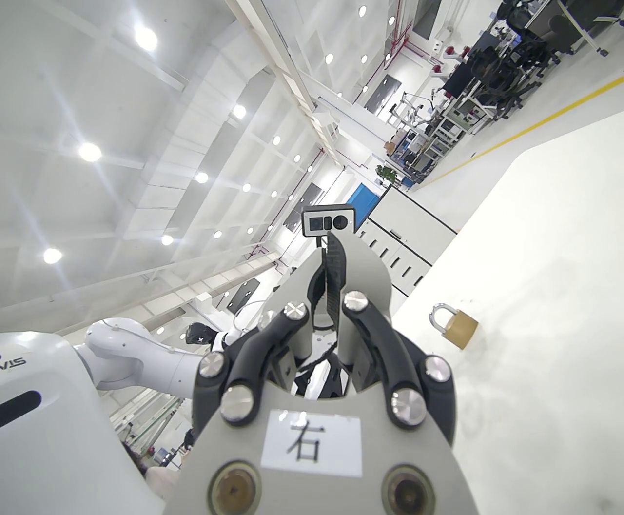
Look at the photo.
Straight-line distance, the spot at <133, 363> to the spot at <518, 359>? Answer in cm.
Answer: 68.5 cm.
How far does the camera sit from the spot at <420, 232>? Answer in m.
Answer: 2.183 m.
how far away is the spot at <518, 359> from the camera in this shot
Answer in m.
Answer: 0.225 m.
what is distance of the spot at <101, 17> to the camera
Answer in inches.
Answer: 79.9 in.
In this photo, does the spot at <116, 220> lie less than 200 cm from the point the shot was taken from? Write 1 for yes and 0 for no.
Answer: 0
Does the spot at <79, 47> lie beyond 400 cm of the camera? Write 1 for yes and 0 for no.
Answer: 0
